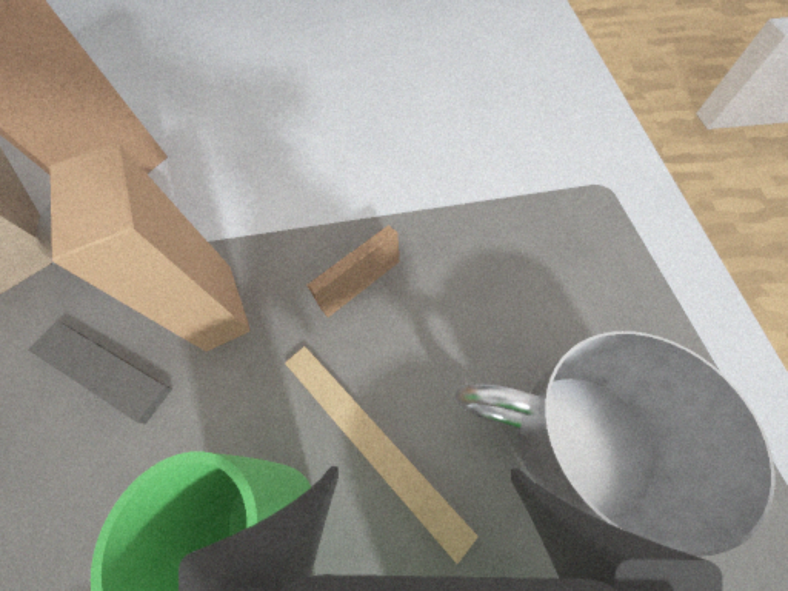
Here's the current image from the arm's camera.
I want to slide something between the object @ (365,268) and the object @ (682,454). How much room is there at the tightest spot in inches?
3.9
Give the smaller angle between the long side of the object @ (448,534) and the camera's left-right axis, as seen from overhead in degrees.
45
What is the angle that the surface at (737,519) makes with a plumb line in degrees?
1
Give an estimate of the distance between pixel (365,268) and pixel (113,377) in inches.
7.1
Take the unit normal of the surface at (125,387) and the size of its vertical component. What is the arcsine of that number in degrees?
90
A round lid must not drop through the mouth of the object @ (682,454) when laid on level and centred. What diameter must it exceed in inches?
3.2
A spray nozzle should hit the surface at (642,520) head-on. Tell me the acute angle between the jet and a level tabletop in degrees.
7
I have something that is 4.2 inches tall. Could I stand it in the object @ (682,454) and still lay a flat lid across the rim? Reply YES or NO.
NO
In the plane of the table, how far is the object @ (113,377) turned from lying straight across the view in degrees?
27
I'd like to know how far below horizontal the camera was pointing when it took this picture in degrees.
62
